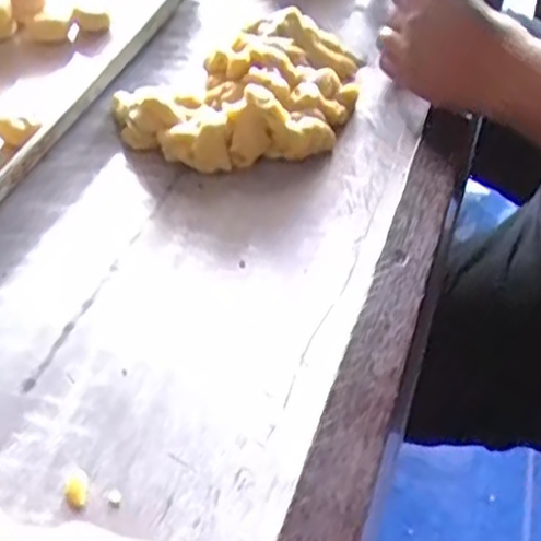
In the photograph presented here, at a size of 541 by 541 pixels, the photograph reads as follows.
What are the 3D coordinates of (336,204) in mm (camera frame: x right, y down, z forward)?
(44, -45, 525)

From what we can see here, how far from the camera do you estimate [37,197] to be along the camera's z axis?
0.523 meters

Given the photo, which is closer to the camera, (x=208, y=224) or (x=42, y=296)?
(x=42, y=296)

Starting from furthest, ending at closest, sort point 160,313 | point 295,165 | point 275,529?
1. point 295,165
2. point 160,313
3. point 275,529

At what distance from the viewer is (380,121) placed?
1.953ft

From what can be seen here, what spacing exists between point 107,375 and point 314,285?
13.4 cm

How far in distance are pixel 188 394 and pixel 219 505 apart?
67mm

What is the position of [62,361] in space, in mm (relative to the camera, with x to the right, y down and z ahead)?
(-113, 49, 425)

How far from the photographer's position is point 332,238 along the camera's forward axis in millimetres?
502

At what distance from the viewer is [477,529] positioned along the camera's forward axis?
3.584 ft

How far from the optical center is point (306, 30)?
25.22 inches

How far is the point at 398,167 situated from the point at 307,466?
0.838ft

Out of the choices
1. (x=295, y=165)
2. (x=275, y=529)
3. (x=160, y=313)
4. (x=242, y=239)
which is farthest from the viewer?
(x=295, y=165)

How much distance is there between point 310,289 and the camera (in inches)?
18.56

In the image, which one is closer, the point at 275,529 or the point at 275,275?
the point at 275,529

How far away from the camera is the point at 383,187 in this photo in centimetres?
54.2

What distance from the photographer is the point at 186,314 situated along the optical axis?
0.453 meters

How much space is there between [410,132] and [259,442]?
0.288 m

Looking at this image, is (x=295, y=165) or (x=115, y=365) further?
(x=295, y=165)

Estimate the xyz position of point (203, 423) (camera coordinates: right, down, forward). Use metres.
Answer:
(-0.034, 0.078, 0.403)

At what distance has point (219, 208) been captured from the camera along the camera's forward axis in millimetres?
519

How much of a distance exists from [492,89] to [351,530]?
38.8cm

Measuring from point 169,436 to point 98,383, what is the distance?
0.051 metres
